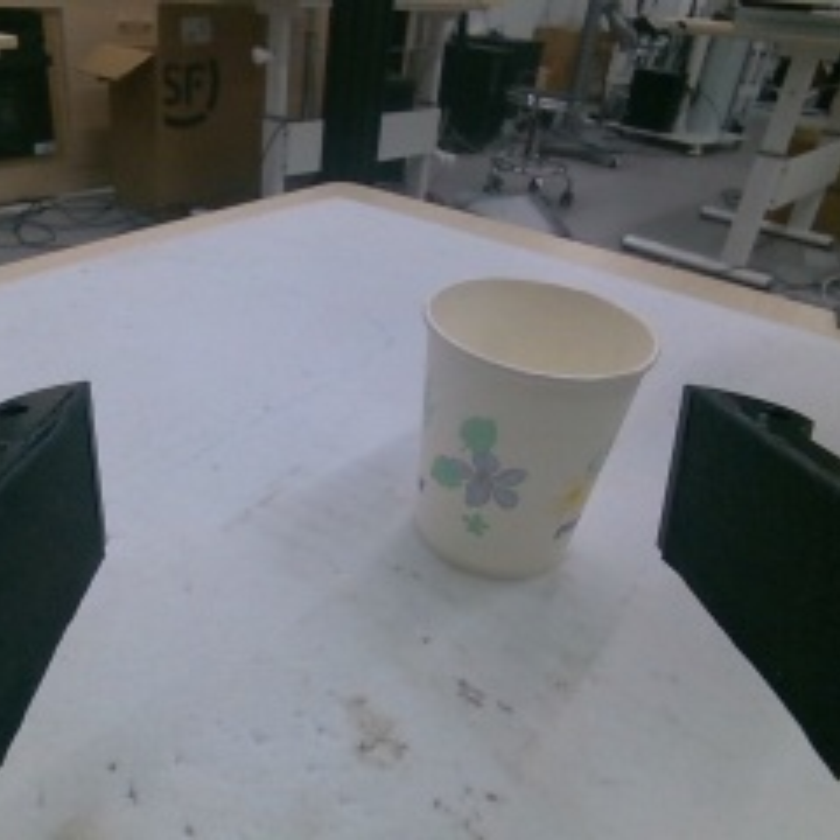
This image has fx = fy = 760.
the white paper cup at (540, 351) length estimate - 3.8 inches
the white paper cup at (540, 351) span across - 2.2 inches
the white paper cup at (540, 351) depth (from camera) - 10.2 inches
